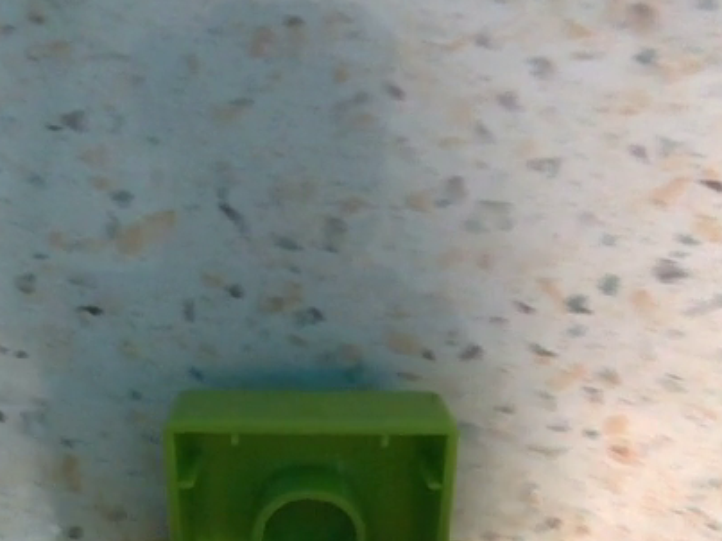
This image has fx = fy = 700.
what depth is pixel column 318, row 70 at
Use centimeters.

8.1 centimeters.

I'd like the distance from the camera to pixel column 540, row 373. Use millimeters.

92 millimeters.

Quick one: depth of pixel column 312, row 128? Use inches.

3.2 inches.

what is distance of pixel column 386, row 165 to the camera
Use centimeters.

8.4 centimeters.

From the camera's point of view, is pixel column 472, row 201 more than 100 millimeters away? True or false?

False.

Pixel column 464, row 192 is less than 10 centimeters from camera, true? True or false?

True.

